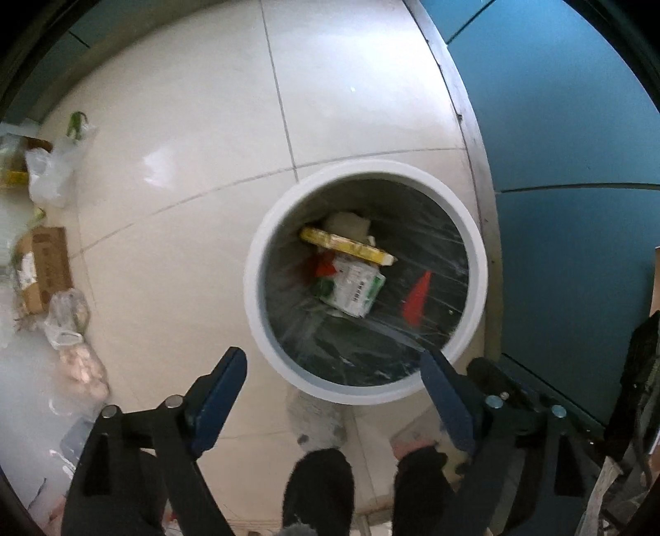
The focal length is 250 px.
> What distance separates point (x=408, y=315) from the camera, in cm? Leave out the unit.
34.3
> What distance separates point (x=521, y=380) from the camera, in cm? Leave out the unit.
37.7
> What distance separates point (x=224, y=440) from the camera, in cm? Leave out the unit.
55.2
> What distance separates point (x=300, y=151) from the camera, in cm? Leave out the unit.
43.5
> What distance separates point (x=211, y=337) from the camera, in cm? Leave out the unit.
48.9
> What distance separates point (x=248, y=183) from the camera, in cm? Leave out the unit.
43.7
